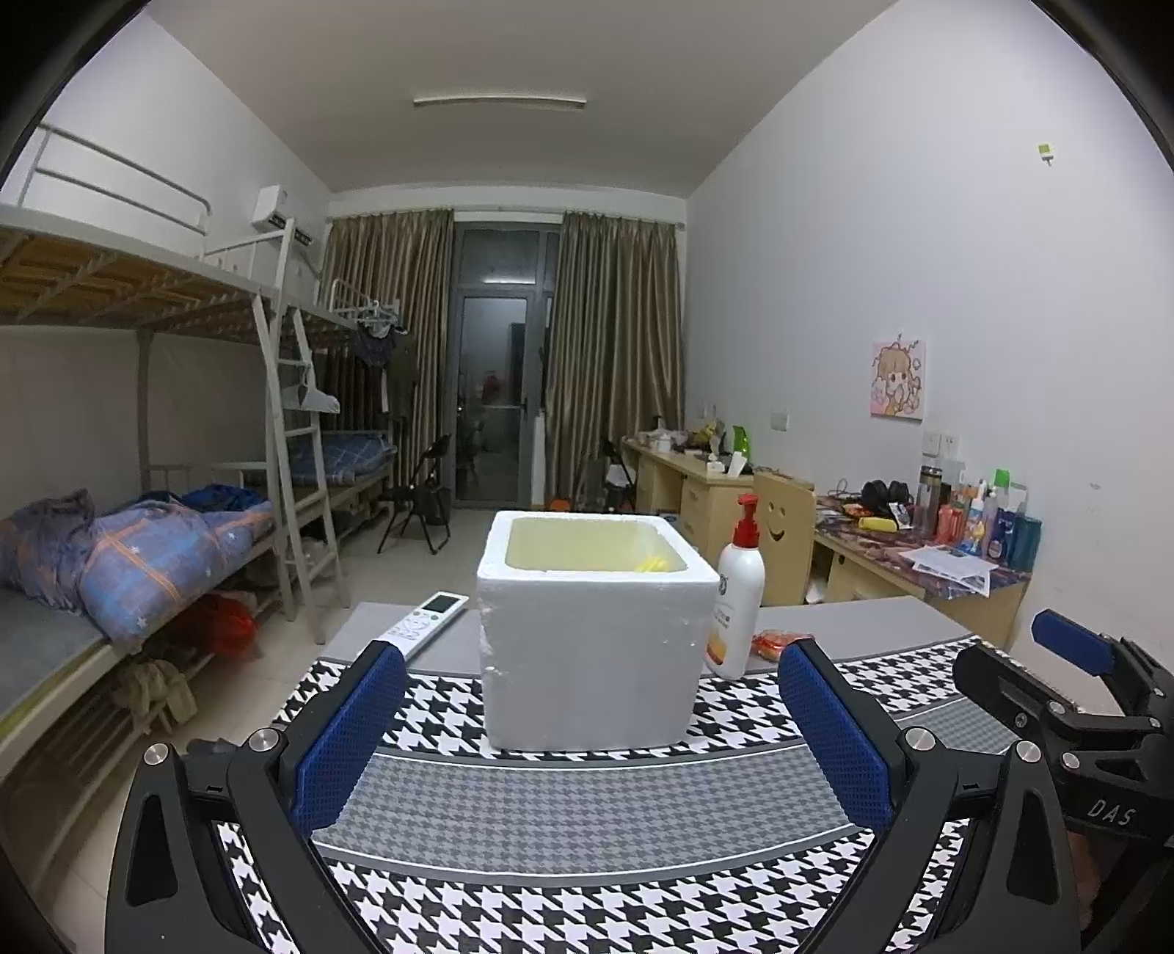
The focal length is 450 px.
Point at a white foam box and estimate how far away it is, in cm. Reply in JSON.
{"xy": [593, 647], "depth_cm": 31.5}
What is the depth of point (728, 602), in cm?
44.7
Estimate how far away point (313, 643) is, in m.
1.654
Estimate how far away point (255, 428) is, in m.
2.610
